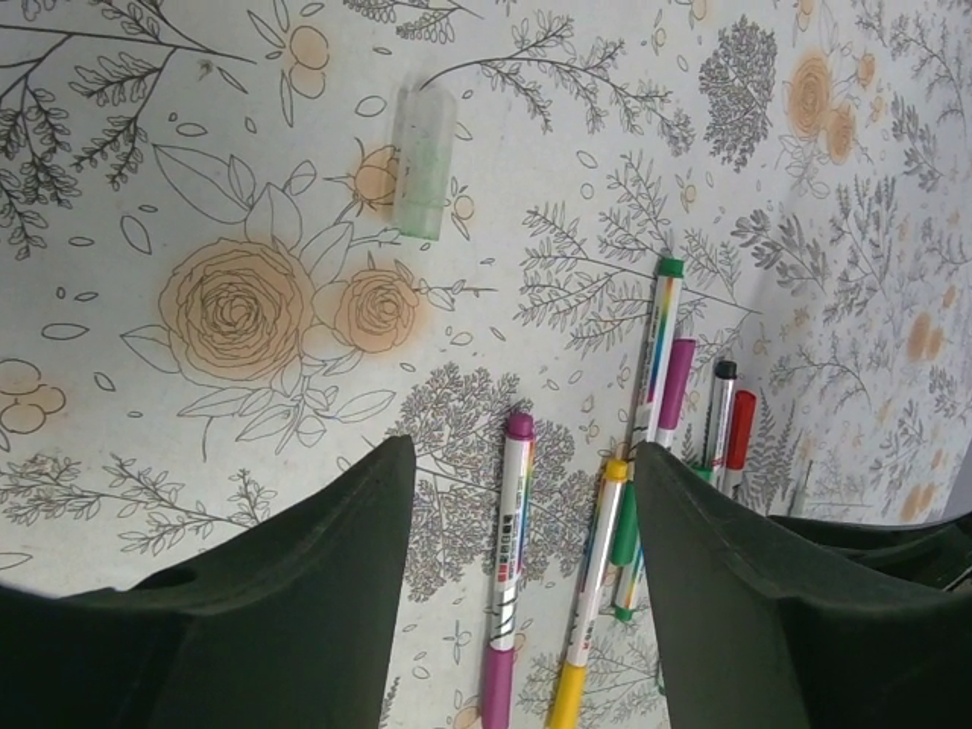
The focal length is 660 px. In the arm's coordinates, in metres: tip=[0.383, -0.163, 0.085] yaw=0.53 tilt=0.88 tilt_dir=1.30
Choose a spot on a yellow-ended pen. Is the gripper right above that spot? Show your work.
Yellow-ended pen: pixel (582, 621)
Spot straight below the gripper: (369, 375)
Error right in the picture ≈ 0.092 m
Error up in the picture ≈ -0.136 m
Picture right, in the arm's axes = (cos(yaw), sin(yaw)) = (cos(0.53), sin(0.53)) = (0.863, 0.506)
Picture up, in the arm's axes = (-sin(yaw), cos(yaw)) = (-0.506, 0.863)
Move = error right × picture right + error up × picture up = 0.092 × (0.863, 0.506) + (-0.136) × (-0.506, 0.863) = (0.148, -0.071) m
Goal = tip + move = (0.383, -0.163) + (0.148, -0.071) = (0.531, -0.234) m
Distance to move = √(0.148² + (-0.071)²) = 0.164 m
Lined up (within 0.02 m)? 0.164 ≥ 0.02, so no
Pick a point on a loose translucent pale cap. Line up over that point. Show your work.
Loose translucent pale cap: pixel (422, 161)
Spot straight below the gripper: (369, 375)
Error right in the picture ≈ 0.016 m
Error up in the picture ≈ 0.063 m
Picture right, in the arm's axes = (cos(yaw), sin(yaw)) = (cos(0.53), sin(0.53)) = (0.863, 0.506)
Picture up, in the arm's axes = (-sin(yaw), cos(yaw)) = (-0.506, 0.863)
Move = error right × picture right + error up × picture up = 0.016 × (0.863, 0.506) + 0.063 × (-0.506, 0.863) = (-0.018, 0.062) m
Goal = tip + move = (0.383, -0.163) + (-0.018, 0.062) = (0.365, -0.101) m
Distance to move = √((-0.018)² + 0.062²) = 0.065 m
Already lined up (within 0.02 m)? 0.065 ≥ 0.02, so no
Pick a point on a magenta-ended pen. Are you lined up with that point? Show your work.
Magenta-ended pen: pixel (508, 577)
Spot straight below the gripper: (369, 375)
Error right in the picture ≈ 0.048 m
Error up in the picture ≈ -0.093 m
Picture right, in the arm's axes = (cos(yaw), sin(yaw)) = (cos(0.53), sin(0.53)) = (0.863, 0.506)
Picture up, in the arm's axes = (-sin(yaw), cos(yaw)) = (-0.506, 0.863)
Move = error right × picture right + error up × picture up = 0.048 × (0.863, 0.506) + (-0.093) × (-0.506, 0.863) = (0.088, -0.056) m
Goal = tip + move = (0.383, -0.163) + (0.088, -0.056) = (0.471, -0.219) m
Distance to move = √(0.088² + (-0.056)²) = 0.104 m
Lined up (within 0.02 m)? 0.104 ≥ 0.02, so no
